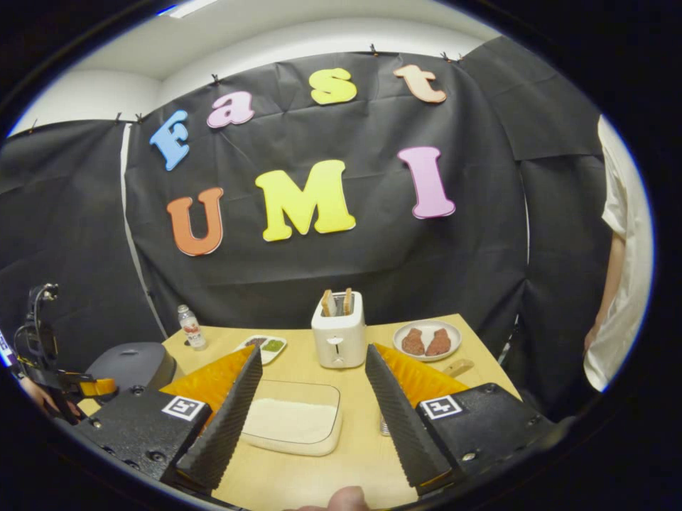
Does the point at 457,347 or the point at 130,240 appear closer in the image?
the point at 457,347

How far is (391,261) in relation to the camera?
83.7 centimetres

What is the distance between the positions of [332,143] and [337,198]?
0.262 metres

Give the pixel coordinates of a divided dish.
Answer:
(264, 345)

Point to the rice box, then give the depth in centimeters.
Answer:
(293, 422), 33.2 centimeters

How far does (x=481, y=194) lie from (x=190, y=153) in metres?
1.249

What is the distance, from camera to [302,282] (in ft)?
2.826

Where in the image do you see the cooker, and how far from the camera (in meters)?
(134,365), 0.270 meters

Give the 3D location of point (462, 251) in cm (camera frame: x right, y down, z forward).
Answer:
(48.1, -2.0, 81.5)

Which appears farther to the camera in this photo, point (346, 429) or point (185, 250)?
point (185, 250)

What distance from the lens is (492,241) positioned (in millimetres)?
793

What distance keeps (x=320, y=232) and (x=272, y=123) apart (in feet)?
1.839

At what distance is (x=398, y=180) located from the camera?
0.802m

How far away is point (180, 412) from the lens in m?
0.046

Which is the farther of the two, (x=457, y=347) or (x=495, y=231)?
(x=495, y=231)

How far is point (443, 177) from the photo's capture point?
0.786 metres

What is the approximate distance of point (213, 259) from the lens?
85.2 centimetres

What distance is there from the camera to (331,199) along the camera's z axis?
2.738 ft

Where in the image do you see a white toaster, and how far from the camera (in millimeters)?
(339, 333), 504 millimeters

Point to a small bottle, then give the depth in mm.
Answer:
(190, 328), 596 mm

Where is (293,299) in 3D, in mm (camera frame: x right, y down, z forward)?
(-183, 198, 873)

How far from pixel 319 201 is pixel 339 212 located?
0.287 ft

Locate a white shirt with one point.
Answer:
(632, 286)
